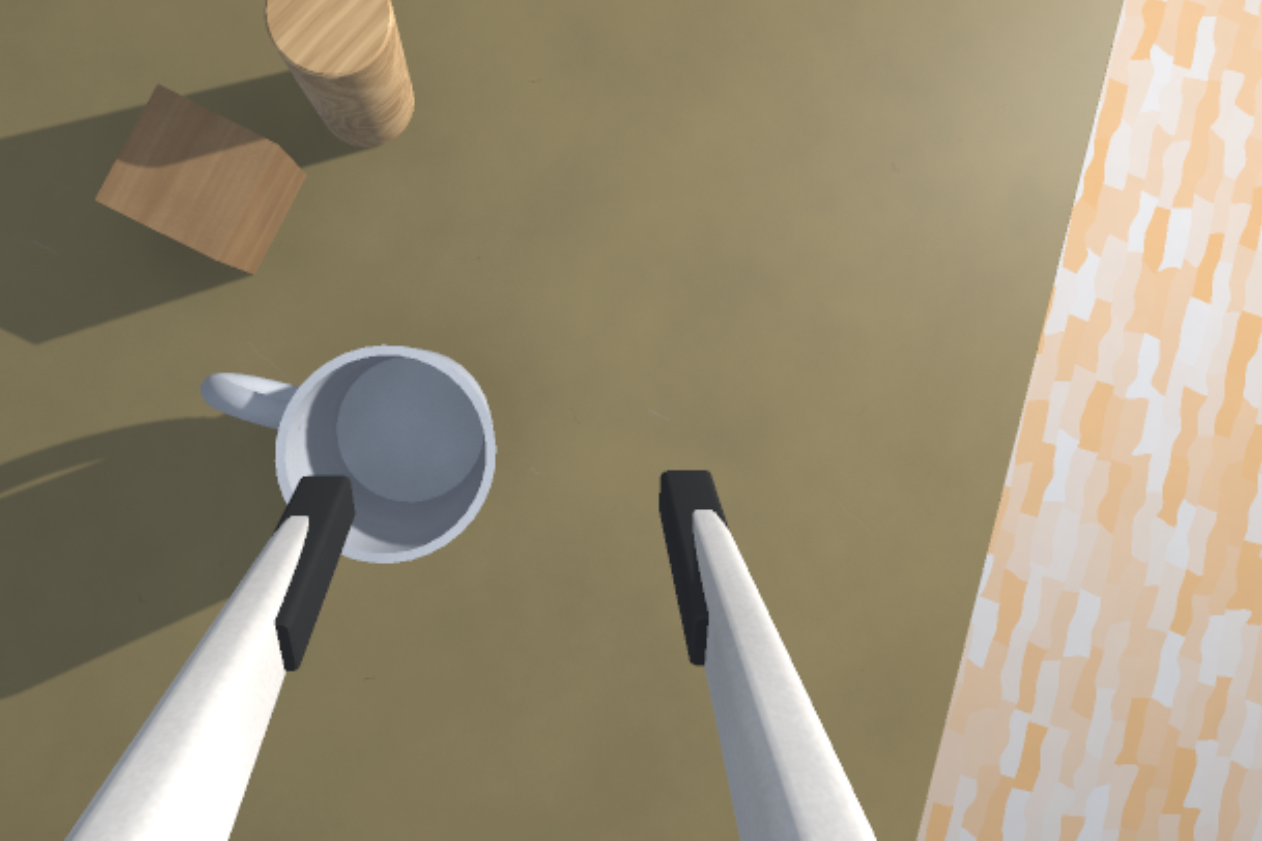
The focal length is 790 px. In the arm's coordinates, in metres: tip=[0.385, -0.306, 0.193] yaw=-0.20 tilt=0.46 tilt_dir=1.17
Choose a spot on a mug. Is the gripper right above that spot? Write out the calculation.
Mug: pixel (380, 442)
Where the gripper would land: (491, 419)
Gap right in the picture ≈ -0.046 m
Gap up in the picture ≈ -0.008 m
Picture right, in the arm's axes = (cos(yaw), sin(yaw)) = (cos(-0.20), sin(-0.20)) = (0.980, -0.199)
Picture up, in the arm's axes = (-sin(yaw), cos(yaw)) = (0.199, 0.980)
Move = gap right × picture right + gap up × picture up = -0.046 × (0.980, -0.199) + (-0.008) × (0.199, 0.980) = (-0.047, 0.001) m
New position = tip + move = (0.385, -0.306) + (-0.047, 0.001) = (0.338, -0.305) m
Distance to move = √((-0.047)² + 0.001²) = 0.047 m
Lined up (within 0.02 m)? 0.047 ≥ 0.02, so no
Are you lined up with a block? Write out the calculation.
Block: pixel (204, 181)
Where the gripper would land: (491, 419)
Gap right in the picture ≈ -0.102 m
Gap up in the picture ≈ 0.091 m
Picture right, in the arm's axes = (cos(yaw), sin(yaw)) = (cos(-0.20), sin(-0.20)) = (0.980, -0.199)
Picture up, in the arm's axes = (-sin(yaw), cos(yaw)) = (0.199, 0.980)
Move = gap right × picture right + gap up × picture up = -0.102 × (0.980, -0.199) + 0.091 × (0.199, 0.980) = (-0.082, 0.109) m
New position = tip + move = (0.385, -0.306) + (-0.082, 0.109) = (0.303, -0.197) m
Distance to move = √((-0.082)² + 0.109²) = 0.136 m
Lined up (within 0.02 m)? 0.136 ≥ 0.02, so no
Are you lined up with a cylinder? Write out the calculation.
Cylinder: pixel (342, 46)
Where the gripper would land: (491, 419)
Gap right in the picture ≈ -0.046 m
Gap up in the picture ≈ 0.125 m
Picture right, in the arm's axes = (cos(yaw), sin(yaw)) = (cos(-0.20), sin(-0.20)) = (0.980, -0.199)
Picture up, in the arm's axes = (-sin(yaw), cos(yaw)) = (0.199, 0.980)
Move = gap right × picture right + gap up × picture up = -0.046 × (0.980, -0.199) + 0.125 × (0.199, 0.980) = (-0.020, 0.132) m
New position = tip + move = (0.385, -0.306) + (-0.020, 0.132) = (0.365, -0.174) m
Distance to move = √((-0.020)² + 0.132²) = 0.134 m
Lined up (within 0.02 m)? 0.134 ≥ 0.02, so no
